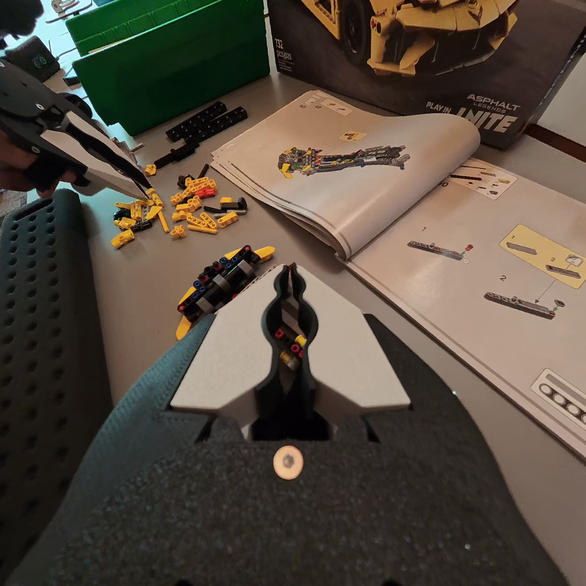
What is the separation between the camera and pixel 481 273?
20.8 centimetres

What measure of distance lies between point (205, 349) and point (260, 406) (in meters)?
0.026

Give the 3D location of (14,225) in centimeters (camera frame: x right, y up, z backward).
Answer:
(-35.5, 8.6, -31.3)

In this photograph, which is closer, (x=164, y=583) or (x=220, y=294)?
(x=164, y=583)

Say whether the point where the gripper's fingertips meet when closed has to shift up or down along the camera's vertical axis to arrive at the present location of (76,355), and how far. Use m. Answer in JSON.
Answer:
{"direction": "down", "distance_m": 0.070}

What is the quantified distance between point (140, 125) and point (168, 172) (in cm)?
13.4

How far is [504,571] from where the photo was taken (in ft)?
0.122

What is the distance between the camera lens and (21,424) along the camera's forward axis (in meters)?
0.193

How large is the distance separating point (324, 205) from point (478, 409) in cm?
19.9

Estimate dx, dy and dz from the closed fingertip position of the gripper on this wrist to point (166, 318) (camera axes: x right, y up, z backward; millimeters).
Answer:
(-123, -40, -88)

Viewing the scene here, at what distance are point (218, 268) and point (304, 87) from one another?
0.362 metres

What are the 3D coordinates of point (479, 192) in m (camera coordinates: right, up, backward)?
(0.185, 0.100, -0.244)

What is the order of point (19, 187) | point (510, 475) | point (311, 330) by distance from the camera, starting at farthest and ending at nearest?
point (19, 187) → point (510, 475) → point (311, 330)

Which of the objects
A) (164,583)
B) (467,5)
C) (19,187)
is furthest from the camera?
(19,187)

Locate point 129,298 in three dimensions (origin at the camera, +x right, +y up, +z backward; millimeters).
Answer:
(-172, -6, -259)

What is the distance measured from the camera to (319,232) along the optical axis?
237mm

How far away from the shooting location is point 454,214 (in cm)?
23.7

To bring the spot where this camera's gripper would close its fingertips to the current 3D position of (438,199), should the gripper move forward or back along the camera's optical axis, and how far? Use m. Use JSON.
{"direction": "forward", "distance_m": 0.096}

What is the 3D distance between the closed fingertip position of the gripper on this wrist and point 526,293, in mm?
192

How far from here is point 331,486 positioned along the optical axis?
0.046 meters

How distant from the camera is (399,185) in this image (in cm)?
22.8

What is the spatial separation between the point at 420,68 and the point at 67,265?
44.2 centimetres

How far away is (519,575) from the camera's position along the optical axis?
3.7 centimetres

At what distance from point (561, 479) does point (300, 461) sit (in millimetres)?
200

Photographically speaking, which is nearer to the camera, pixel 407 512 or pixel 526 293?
pixel 407 512

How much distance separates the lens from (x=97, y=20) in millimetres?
420

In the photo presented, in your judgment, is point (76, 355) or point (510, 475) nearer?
point (510, 475)
